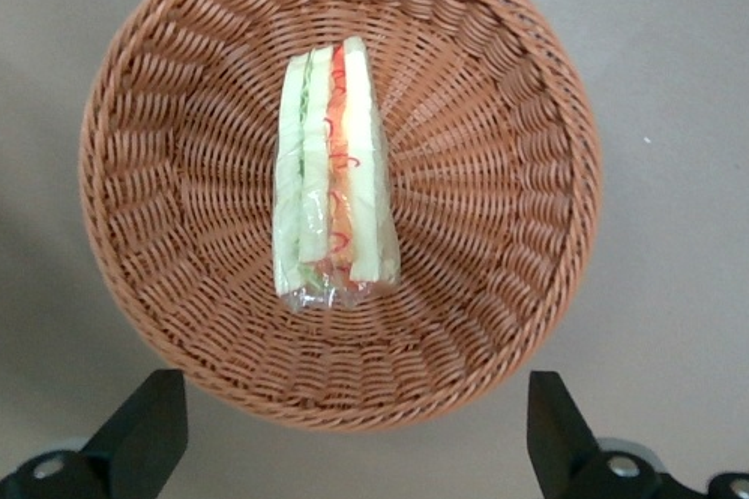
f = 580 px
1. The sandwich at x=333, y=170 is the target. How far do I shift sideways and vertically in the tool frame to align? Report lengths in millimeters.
Left: 21 millimeters / up: 43 millimeters
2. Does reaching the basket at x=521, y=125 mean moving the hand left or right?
Right
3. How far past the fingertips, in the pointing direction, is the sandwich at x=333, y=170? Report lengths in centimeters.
12.5 centimeters
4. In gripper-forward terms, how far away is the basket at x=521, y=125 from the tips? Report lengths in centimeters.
19.7 centimeters
